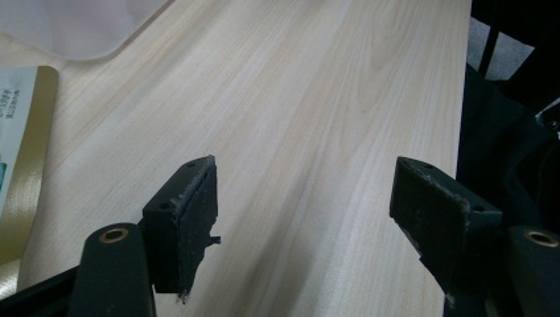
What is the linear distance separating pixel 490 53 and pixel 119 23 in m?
1.759

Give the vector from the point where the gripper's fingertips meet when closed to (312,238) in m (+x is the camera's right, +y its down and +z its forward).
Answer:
(0.006, 0.031, 0.025)

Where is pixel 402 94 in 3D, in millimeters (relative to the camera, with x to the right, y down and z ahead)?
(84, -45, 197)

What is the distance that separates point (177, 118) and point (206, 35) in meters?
0.065

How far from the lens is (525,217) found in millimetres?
205

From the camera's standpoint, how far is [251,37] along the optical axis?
0.189 m

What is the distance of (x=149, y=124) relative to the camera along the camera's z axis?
5.72 inches

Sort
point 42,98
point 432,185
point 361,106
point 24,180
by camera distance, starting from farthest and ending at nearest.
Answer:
1. point 361,106
2. point 42,98
3. point 24,180
4. point 432,185

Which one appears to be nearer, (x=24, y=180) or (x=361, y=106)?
(x=24, y=180)

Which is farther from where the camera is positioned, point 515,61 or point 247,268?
point 515,61

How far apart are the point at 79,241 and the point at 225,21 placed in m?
0.152

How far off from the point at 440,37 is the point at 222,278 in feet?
0.819

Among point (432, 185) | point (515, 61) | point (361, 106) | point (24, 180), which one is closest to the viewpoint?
point (432, 185)

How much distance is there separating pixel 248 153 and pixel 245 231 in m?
0.041

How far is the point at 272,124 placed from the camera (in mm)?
162

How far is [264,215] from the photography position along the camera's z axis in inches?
5.43

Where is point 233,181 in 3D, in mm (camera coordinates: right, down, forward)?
(-23, 11, 142)

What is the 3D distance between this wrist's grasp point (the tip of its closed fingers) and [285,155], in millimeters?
43

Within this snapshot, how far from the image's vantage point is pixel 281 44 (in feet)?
0.631

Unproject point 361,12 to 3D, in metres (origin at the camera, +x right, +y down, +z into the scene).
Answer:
(0.065, -0.118, 0.229)

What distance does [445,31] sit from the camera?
9.67 inches

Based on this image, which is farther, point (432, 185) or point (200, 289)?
point (200, 289)

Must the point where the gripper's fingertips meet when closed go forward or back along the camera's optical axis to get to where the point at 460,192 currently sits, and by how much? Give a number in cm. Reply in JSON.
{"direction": "back", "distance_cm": 4.1}

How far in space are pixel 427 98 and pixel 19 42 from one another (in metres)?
0.246

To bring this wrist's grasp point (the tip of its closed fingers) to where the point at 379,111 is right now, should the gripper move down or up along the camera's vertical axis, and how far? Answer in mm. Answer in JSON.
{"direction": "up", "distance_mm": 38}

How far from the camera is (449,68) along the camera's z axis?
0.733ft

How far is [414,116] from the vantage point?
190 mm
